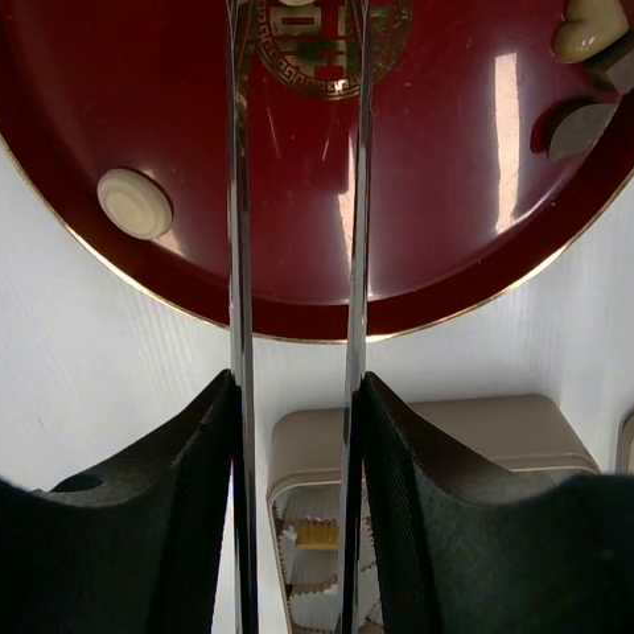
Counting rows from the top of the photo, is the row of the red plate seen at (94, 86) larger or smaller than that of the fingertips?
smaller
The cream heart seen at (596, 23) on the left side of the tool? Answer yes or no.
no
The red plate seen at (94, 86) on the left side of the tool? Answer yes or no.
yes
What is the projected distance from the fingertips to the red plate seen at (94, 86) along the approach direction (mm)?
about 150 mm
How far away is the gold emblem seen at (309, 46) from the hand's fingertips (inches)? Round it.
about 6 in
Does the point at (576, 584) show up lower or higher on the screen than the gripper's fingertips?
lower
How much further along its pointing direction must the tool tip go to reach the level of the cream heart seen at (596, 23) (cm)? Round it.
about 15 cm
